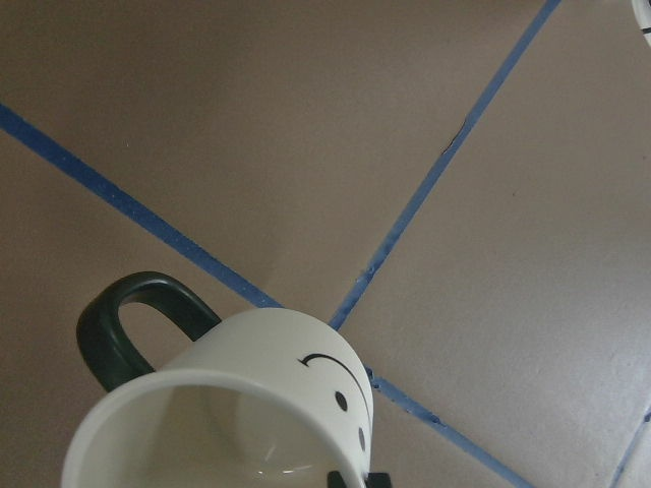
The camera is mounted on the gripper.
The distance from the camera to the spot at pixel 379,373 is 14.0 inches.
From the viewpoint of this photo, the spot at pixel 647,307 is 21.0 inches away.
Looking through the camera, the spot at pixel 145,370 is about 6.2 inches away.
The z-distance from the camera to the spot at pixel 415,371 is 14.7 inches.
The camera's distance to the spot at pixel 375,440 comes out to 14.3 inches.
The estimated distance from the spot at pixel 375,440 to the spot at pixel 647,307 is 14.8 inches.
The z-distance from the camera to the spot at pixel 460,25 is 13.6 inches.
